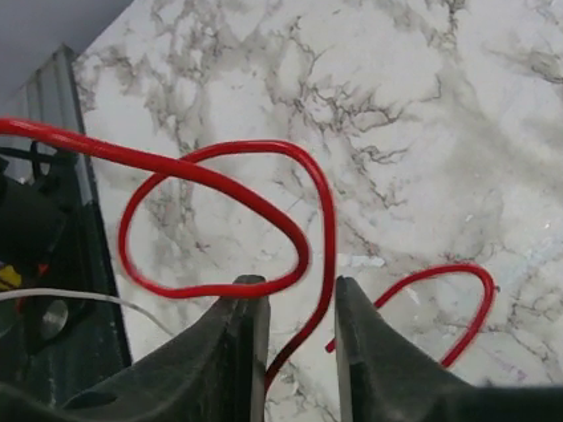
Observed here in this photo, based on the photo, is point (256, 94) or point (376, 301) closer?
point (376, 301)

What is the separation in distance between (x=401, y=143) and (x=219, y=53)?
0.216 meters

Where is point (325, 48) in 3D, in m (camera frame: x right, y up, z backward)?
(0.031, 0.112, -0.395)

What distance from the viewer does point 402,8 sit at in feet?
1.197

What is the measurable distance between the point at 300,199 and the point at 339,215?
0.033 meters

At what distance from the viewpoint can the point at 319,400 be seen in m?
0.279

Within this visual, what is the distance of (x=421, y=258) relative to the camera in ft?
0.912

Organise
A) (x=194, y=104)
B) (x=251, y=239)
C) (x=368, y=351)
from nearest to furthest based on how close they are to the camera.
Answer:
1. (x=368, y=351)
2. (x=251, y=239)
3. (x=194, y=104)

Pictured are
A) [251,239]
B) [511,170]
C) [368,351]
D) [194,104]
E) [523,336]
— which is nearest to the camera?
[368,351]

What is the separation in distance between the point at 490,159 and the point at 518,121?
24 mm

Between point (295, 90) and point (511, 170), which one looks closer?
point (511, 170)

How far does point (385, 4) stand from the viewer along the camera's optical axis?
377 mm

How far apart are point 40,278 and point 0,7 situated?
343 mm

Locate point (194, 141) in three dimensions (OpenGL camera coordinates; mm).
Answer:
(-65, 53, -441)

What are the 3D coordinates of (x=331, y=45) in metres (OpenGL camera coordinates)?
(0.035, 0.113, -0.392)

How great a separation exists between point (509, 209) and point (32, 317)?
1.198 feet

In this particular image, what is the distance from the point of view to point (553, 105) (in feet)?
0.887

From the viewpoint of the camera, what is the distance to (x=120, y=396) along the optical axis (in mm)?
74

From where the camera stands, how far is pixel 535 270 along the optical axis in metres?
0.241

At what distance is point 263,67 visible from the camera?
429 millimetres

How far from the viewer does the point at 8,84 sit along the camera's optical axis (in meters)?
0.700

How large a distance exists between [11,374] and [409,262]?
32.9 centimetres

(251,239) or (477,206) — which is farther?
(251,239)
